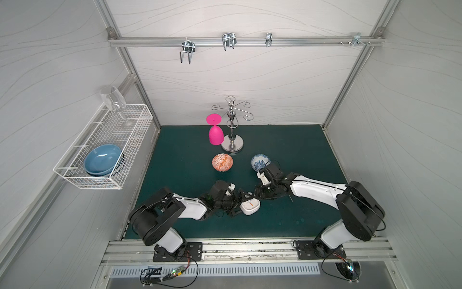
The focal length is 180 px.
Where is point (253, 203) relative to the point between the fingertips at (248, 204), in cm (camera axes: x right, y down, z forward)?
2.2, 0.0, 0.6
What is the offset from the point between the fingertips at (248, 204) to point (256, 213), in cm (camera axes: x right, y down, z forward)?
3.9, 4.4, 0.2
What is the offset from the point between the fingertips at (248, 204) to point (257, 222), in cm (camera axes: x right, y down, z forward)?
4.3, 8.2, -1.2
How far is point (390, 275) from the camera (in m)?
0.707
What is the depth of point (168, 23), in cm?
79.0
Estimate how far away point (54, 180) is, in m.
0.530
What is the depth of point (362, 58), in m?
0.887
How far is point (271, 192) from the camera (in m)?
0.755
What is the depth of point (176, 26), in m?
0.793
